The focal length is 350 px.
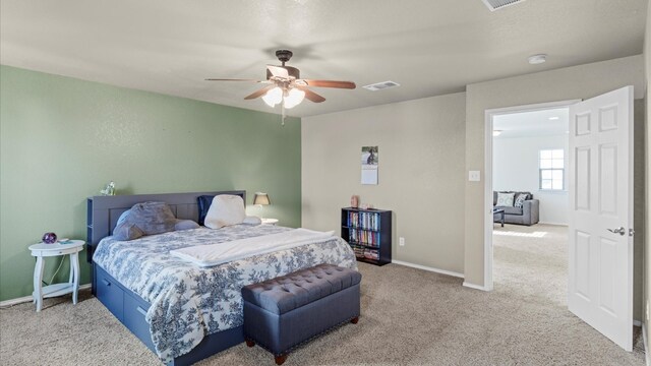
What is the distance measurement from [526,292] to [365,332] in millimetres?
2237

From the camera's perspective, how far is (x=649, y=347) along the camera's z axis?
238cm

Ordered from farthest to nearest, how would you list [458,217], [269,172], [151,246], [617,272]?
[269,172]
[458,217]
[151,246]
[617,272]

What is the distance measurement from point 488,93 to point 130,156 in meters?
4.47

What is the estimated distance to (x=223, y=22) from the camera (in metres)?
2.53

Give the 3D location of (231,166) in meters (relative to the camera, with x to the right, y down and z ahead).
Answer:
(-1.50, -0.27, 5.53)

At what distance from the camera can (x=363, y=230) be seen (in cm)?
554

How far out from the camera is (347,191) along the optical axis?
6.03 m

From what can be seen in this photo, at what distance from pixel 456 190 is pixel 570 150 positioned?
4.93ft

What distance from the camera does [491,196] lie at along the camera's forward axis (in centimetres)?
412

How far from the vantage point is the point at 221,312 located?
2.62 metres

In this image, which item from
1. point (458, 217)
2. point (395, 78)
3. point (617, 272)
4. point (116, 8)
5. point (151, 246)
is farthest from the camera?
point (458, 217)

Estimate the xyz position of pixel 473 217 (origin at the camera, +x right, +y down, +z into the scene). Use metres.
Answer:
(1.79, 0.41, 4.21)

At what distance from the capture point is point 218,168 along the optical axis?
536 cm

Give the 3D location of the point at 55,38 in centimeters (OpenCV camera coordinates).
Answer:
(-220, -118, 283)

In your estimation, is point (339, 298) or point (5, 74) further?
point (5, 74)

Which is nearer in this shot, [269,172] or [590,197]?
[590,197]

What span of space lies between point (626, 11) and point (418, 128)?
2.83 meters

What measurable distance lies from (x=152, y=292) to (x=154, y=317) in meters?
0.29

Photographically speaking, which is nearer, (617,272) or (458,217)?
(617,272)

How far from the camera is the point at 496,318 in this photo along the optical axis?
3285 millimetres

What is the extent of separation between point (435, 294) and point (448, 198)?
143 cm

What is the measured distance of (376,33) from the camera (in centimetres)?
272
